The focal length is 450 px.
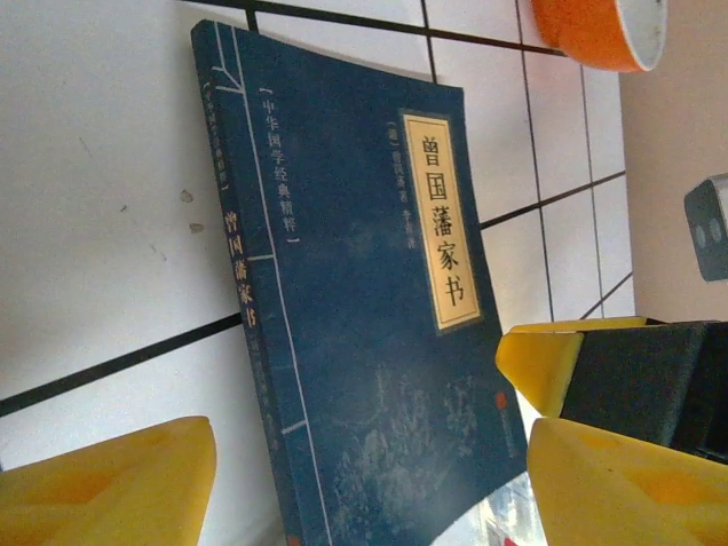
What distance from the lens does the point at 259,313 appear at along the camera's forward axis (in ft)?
0.420

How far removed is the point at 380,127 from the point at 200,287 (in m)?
0.091

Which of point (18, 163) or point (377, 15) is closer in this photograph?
point (18, 163)

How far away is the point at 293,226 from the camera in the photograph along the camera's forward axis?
140 millimetres

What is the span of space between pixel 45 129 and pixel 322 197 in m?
0.077

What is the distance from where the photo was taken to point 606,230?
0.397 meters

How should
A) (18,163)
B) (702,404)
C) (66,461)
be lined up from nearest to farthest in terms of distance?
(66,461) < (18,163) < (702,404)

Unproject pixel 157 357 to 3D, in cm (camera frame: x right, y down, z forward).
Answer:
(-6.0, 2.5, 13.0)

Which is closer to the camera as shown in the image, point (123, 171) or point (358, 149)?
point (123, 171)

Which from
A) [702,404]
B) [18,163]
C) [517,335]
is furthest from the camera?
[517,335]

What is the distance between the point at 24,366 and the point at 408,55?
188 mm

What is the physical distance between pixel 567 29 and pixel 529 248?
13.8cm

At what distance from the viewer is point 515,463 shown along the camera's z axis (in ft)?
0.694

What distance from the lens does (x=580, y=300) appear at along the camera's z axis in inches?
14.02

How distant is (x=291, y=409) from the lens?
5.14 inches

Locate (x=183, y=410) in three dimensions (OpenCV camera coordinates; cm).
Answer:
(-5.4, 4.1, 13.6)

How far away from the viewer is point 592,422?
0.507ft

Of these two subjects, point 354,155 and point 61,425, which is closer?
point 61,425

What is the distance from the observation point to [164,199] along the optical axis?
0.131 metres

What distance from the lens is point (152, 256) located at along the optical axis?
0.129 metres

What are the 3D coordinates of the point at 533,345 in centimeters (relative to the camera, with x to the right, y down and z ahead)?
(6.5, 2.8, 17.3)

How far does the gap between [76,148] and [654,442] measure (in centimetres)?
19.2

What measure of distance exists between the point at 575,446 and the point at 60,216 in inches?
4.98
